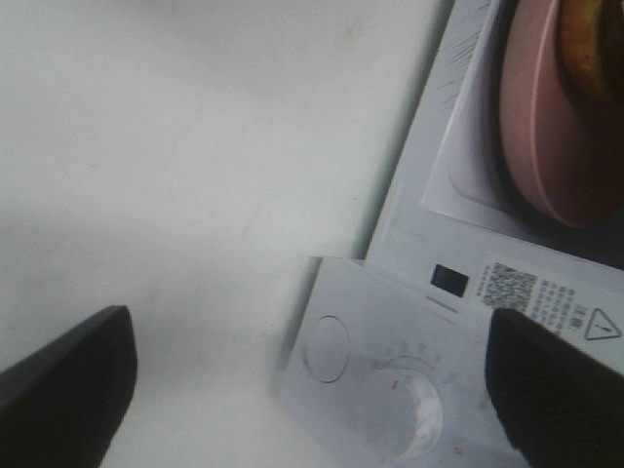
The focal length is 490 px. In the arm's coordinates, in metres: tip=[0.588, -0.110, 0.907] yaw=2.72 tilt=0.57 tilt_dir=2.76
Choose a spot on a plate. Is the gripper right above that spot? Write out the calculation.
Plate: at (546, 128)
Where the gripper would land: (141, 191)
Error right in the picture ≈ 0.249 m
Error up in the picture ≈ 0.019 m
Picture right, in the arm's axes = (cos(yaw), sin(yaw)) = (cos(2.72), sin(2.72)) = (-0.912, 0.409)
Picture up, in the arm's axes = (-sin(yaw), cos(yaw)) = (-0.409, -0.912)
Move = error right * picture right + error up * picture up = 0.249 * (-0.912, 0.409) + 0.019 * (-0.409, -0.912) = (-0.235, 0.085) m
New position = tip + move = (0.588, -0.110) + (-0.235, 0.085) = (0.353, -0.025) m
Length of the move = sqrt((-0.235)^2 + 0.085^2) = 0.250 m
Lined up (within 0.02 m)? 0.250 >= 0.02, so no
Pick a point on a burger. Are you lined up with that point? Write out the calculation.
Burger: at (595, 50)
Where the gripper would land: (141, 191)
Error right in the picture ≈ 0.249 m
Error up in the picture ≈ 0.067 m
Picture right, in the arm's axes = (cos(yaw), sin(yaw)) = (cos(2.72), sin(2.72)) = (-0.912, 0.409)
Picture up, in the arm's axes = (-sin(yaw), cos(yaw)) = (-0.409, -0.912)
Move = error right * picture right + error up * picture up = 0.249 * (-0.912, 0.409) + 0.067 * (-0.409, -0.912) = (-0.254, 0.041) m
New position = tip + move = (0.588, -0.110) + (-0.254, 0.041) = (0.334, -0.069) m
Length of the move = sqrt((-0.254)^2 + 0.041^2) = 0.257 m
Lined up (within 0.02 m)? 0.257 >= 0.02, so no
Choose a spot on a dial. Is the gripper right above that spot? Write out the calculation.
Dial: at (409, 404)
Where the gripper would land: (141, 191)
Error right in the picture ≈ 0.074 m
Error up in the picture ≈ -0.077 m
Picture right, in the arm's axes = (cos(yaw), sin(yaw)) = (cos(2.72), sin(2.72)) = (-0.912, 0.409)
Picture up, in the arm's axes = (-sin(yaw), cos(yaw)) = (-0.409, -0.912)
Move = error right * picture right + error up * picture up = 0.074 * (-0.912, 0.409) + (-0.077) * (-0.409, -0.912) = (-0.036, 0.100) m
New position = tip + move = (0.588, -0.110) + (-0.036, 0.100) = (0.552, -0.010) m
Length of the move = sqrt((-0.036)^2 + 0.100^2) = 0.106 m
Lined up (within 0.02 m)? 0.106 >= 0.02, so no
